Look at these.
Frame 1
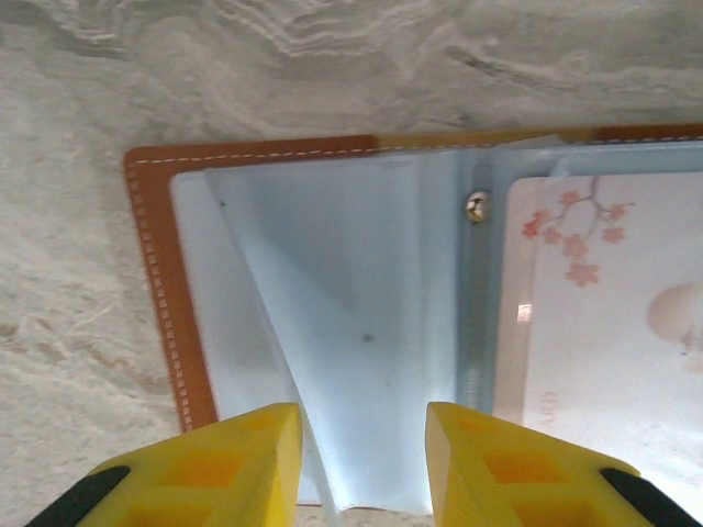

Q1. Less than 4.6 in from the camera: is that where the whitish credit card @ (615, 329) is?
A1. yes

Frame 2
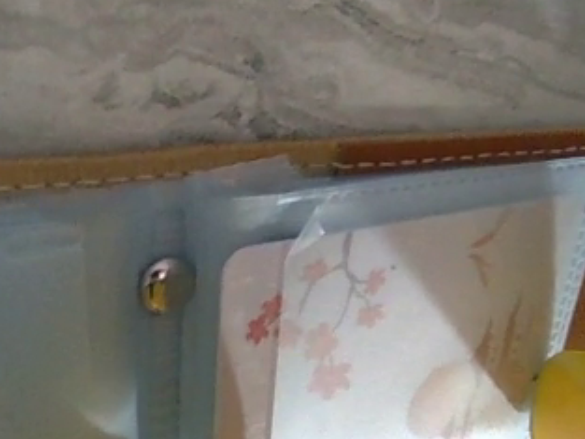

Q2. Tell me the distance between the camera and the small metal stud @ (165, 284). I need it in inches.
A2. about 3.1 in

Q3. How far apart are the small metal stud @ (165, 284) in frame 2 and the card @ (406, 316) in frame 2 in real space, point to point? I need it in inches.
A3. about 1.3 in

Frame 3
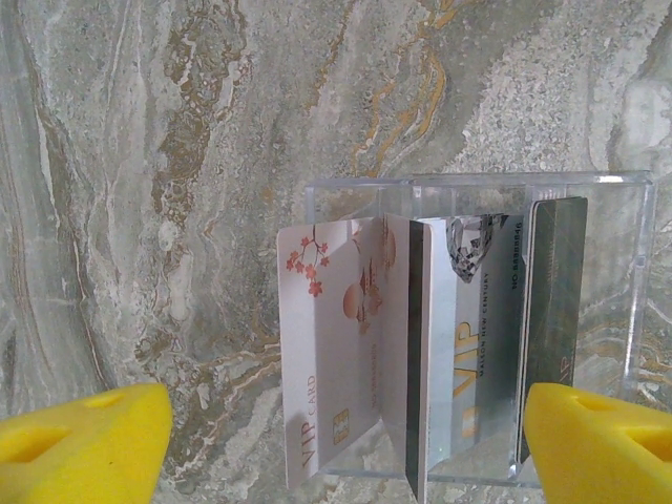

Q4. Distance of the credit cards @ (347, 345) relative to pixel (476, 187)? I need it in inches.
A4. about 3.4 in

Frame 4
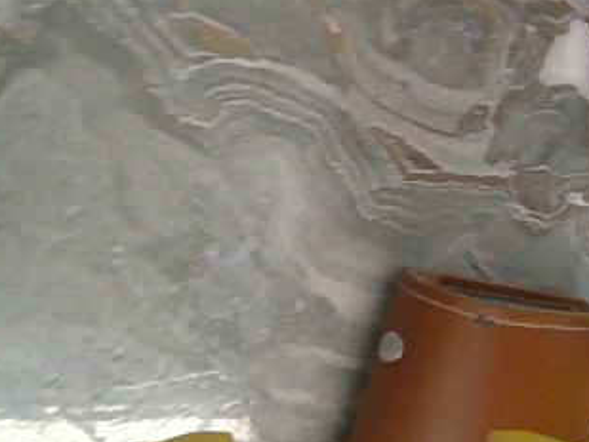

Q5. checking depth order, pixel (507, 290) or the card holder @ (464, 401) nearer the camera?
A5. the card holder @ (464, 401)

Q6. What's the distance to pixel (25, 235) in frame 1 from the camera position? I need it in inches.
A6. about 4.6 in

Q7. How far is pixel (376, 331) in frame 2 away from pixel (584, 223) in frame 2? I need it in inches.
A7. about 1.5 in

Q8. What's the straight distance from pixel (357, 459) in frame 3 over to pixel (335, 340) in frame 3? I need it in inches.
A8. about 4.1 in

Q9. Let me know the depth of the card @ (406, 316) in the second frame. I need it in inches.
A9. about 3.7 in

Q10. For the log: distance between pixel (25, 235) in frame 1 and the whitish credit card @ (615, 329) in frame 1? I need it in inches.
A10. about 5.9 in

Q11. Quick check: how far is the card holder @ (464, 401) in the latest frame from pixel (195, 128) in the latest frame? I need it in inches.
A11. about 3.1 in

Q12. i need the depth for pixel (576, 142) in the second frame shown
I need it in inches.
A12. about 4.2 in

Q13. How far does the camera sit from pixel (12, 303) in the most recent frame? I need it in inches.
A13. about 5.0 in

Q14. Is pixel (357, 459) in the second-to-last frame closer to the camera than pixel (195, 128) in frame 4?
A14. no

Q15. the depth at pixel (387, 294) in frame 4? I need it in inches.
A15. about 6.6 in

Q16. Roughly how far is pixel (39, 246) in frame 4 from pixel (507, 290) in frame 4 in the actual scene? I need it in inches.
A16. about 4.4 in

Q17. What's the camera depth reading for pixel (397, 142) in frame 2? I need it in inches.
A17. about 3.7 in

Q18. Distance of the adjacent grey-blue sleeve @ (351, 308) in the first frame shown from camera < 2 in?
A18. no

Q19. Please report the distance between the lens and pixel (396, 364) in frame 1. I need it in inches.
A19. about 4.3 in

